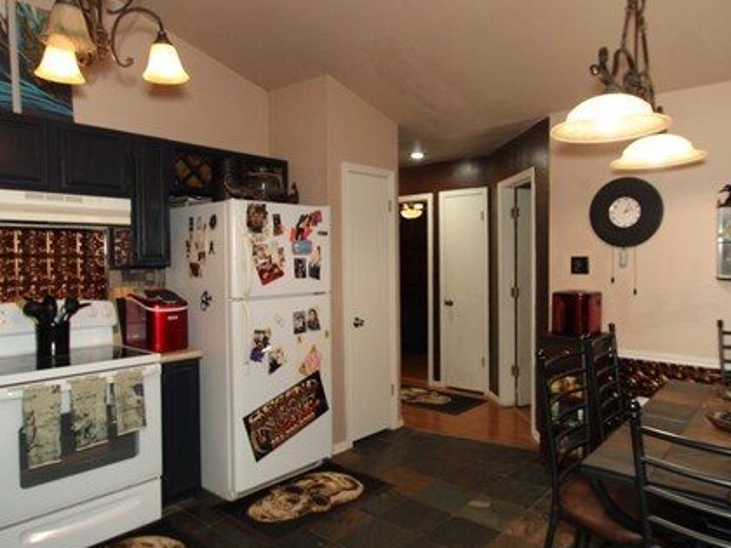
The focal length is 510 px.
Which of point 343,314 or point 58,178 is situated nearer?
point 58,178

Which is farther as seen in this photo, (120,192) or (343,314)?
(343,314)

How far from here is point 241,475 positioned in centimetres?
299

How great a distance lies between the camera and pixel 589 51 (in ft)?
9.00

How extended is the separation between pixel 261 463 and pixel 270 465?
70mm

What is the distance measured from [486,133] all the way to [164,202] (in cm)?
247

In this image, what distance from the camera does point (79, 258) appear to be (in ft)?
10.2

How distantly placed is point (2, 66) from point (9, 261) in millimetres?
1033

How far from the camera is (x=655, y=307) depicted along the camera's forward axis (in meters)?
3.10

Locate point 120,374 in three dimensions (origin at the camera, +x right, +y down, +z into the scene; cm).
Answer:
(-120, 49, 266)

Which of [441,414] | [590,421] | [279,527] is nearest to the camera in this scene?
[590,421]

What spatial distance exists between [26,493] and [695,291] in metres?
3.60

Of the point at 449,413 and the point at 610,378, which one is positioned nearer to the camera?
the point at 610,378

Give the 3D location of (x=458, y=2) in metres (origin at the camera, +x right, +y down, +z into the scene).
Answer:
(0.49, -1.41, 2.59)

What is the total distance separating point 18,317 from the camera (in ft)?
9.49

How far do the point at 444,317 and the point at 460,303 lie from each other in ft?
0.86

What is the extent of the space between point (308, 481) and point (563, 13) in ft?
9.90

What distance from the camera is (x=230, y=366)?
2.95 metres

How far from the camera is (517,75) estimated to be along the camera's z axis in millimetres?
3137

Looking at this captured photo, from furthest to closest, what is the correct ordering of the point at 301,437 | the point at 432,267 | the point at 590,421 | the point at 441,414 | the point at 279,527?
the point at 432,267
the point at 441,414
the point at 301,437
the point at 279,527
the point at 590,421

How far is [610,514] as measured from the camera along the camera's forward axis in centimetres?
179

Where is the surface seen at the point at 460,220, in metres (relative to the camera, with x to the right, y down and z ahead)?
(0.97, -0.55, 5.09)

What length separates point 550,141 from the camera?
3544 millimetres
